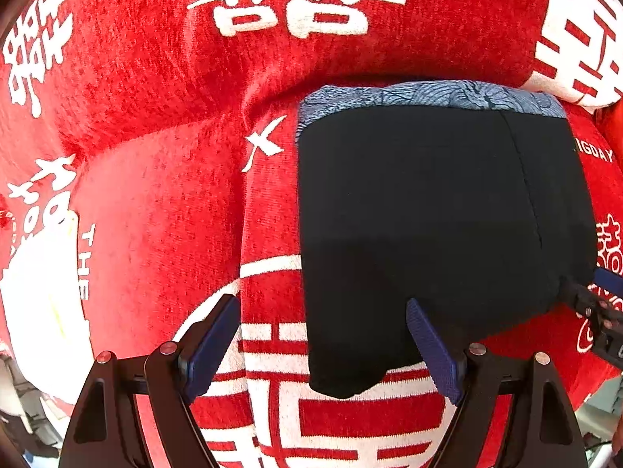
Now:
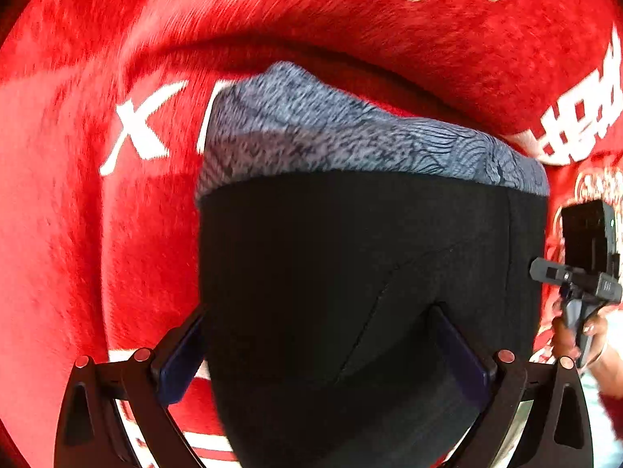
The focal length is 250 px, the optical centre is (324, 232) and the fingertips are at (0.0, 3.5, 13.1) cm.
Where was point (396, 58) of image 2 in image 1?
[385, 64]
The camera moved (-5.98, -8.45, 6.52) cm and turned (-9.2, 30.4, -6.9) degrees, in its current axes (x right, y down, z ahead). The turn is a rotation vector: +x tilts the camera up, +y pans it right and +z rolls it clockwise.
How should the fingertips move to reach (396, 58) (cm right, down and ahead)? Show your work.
In image 1: (385, 64)
Lens distortion: too large to triangulate
Depth: about 11.8 cm
Right of the camera: about 4.3 cm
Down from the camera: about -10.4 cm
Offset = (right, down, depth) - fingertips = (4.3, -10.4, 11.8) - (0.0, 3.5, 13.1) = (4.3, -13.9, -1.3) cm
Between the fingers? no
